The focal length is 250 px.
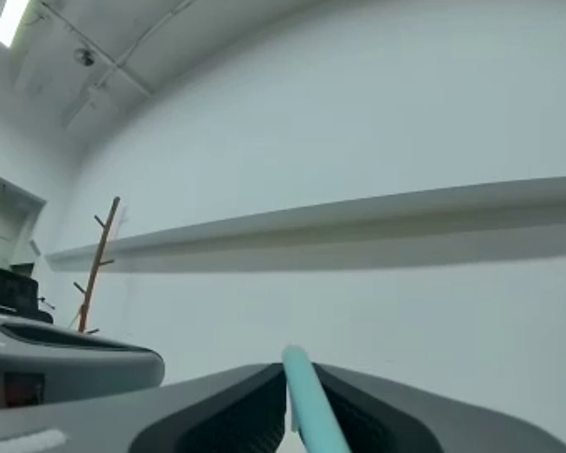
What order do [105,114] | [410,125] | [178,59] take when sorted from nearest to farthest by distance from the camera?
[410,125], [178,59], [105,114]

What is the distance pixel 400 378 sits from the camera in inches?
20.88

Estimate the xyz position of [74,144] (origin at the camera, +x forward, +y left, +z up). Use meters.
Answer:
(2.927, 2.949, 1.194)

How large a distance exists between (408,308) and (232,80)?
1.467m

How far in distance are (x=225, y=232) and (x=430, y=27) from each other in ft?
3.925

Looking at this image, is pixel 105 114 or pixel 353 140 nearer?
pixel 353 140

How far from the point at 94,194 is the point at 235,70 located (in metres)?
1.575

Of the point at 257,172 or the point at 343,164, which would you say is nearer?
the point at 343,164

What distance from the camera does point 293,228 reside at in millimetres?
881

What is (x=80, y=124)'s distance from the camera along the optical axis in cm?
271.4

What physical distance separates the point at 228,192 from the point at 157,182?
0.603 metres

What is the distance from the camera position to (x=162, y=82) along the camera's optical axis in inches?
84.76

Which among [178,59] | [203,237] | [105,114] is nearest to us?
[203,237]

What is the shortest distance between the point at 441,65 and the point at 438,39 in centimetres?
19.1

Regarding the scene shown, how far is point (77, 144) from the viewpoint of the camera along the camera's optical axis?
2.965 metres

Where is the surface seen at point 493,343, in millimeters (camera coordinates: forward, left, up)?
(454, -505, -277)

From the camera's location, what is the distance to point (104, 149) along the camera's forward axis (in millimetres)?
2420

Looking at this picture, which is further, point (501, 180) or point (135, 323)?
point (135, 323)

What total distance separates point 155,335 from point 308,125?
110.3 cm

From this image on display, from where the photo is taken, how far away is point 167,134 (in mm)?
1506

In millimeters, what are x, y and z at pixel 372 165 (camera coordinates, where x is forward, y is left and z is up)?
(666, -245, 171)

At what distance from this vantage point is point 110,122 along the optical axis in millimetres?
2690

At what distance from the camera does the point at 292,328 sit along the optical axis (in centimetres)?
73.7
